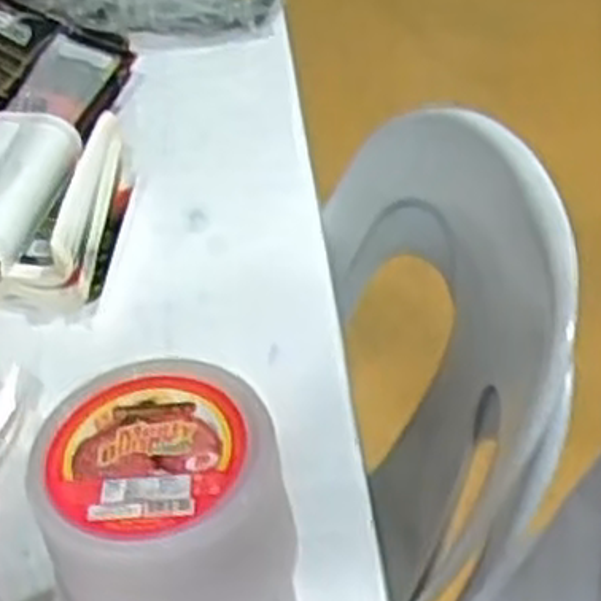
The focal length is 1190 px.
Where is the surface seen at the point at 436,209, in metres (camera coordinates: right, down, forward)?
(0.102, -0.070, 0.903)

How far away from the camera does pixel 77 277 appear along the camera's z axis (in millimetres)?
834

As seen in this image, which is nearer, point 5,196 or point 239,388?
point 239,388

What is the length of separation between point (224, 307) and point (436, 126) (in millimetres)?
204

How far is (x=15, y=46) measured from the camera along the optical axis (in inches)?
39.34

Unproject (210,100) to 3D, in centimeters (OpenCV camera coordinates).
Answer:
(-8.1, -17.9, 105.3)

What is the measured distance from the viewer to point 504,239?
31.21 inches

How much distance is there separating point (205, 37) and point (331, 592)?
596 mm

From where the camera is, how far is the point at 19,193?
34.40 inches

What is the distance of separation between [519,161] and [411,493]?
349mm

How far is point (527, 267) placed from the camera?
2.509ft

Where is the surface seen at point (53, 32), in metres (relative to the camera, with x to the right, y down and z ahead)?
(-0.212, -0.230, 1.002)

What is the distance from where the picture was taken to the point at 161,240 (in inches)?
36.08

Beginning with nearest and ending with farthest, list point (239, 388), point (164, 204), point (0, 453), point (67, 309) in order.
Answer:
point (239, 388), point (0, 453), point (67, 309), point (164, 204)

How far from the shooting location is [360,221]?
97.0 centimetres

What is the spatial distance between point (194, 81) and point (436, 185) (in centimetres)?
29.5

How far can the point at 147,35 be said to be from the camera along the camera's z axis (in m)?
1.10

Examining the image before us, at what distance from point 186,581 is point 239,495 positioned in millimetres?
49

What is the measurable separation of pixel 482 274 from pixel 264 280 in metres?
0.16

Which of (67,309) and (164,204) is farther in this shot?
(164,204)

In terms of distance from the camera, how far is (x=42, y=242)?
2.832 feet

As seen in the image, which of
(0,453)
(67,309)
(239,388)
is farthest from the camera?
(67,309)
